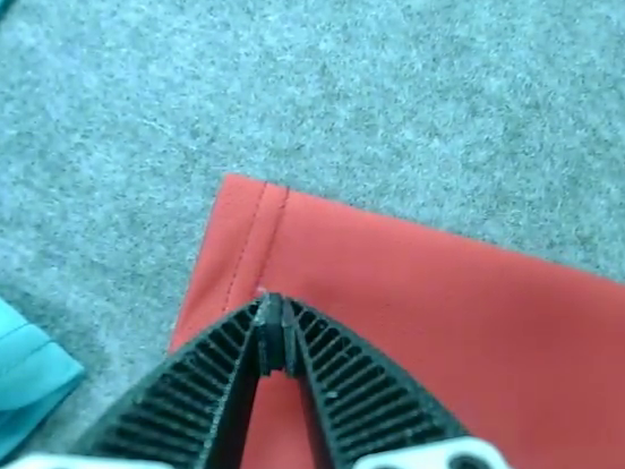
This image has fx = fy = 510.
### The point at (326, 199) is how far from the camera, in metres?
Around 0.151 metres

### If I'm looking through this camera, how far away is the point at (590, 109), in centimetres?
Around 17.1 centimetres

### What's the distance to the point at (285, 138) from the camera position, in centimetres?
Around 15.8 centimetres

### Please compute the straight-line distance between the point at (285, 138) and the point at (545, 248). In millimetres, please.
Around 87 millimetres

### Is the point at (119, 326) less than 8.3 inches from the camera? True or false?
True

